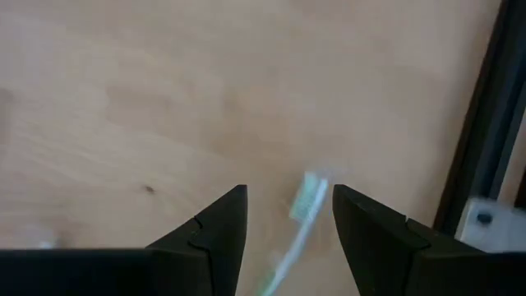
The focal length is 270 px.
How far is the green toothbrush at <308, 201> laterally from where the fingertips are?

1.9 cm right.

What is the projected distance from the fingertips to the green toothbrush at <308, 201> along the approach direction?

5.9 cm.

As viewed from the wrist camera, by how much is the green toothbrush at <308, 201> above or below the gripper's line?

4.0 cm down.

